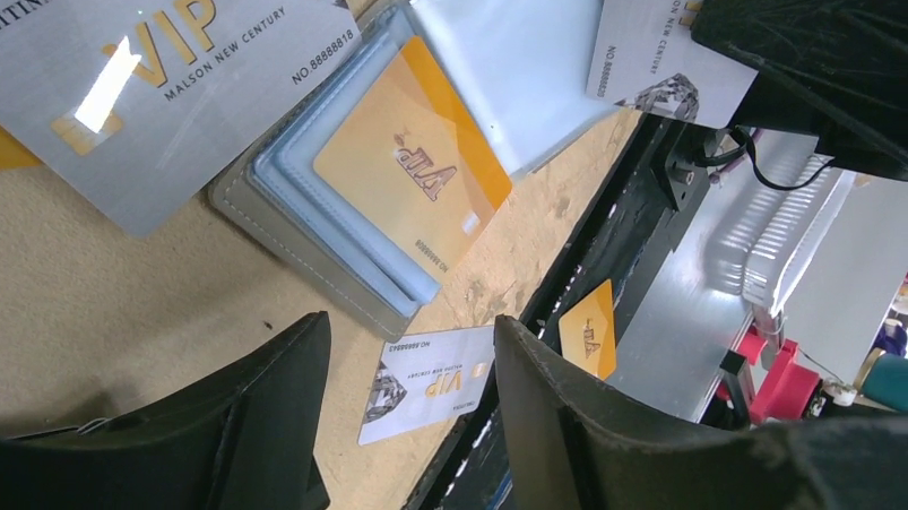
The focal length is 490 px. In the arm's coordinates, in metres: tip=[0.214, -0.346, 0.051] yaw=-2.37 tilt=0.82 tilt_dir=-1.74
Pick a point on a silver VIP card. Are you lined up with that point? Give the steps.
Silver VIP card: pixel (137, 66)
Going straight down, the gripper lands at: (338, 275)
Gap right in the image ≈ -0.054 m
Gap up in the image ≈ 0.074 m
Image right, in the arm's axes = (cos(yaw), sin(yaw)) = (cos(-2.37), sin(-2.37)) = (-0.717, -0.697)
Image up, in the arm's axes = (-sin(yaw), cos(yaw)) = (0.697, -0.717)
Move = gap right × image right + gap up × image up = -0.054 × (-0.717, -0.697) + 0.074 × (0.697, -0.717) = (0.090, -0.015) m
Goal = tip + move = (0.214, -0.346) + (0.090, -0.015) = (0.304, -0.361) m
Length of the move = √(0.090² + (-0.015)²) = 0.091 m
Lined up (within 0.02 m)? 0.091 ≥ 0.02, so no
